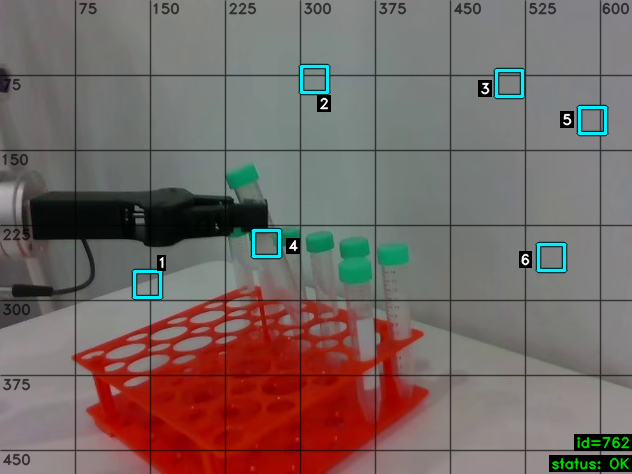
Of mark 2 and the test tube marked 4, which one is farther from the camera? mark 2
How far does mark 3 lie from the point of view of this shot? about 446mm
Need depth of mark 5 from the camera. about 409mm
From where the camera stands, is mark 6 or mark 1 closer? mark 6
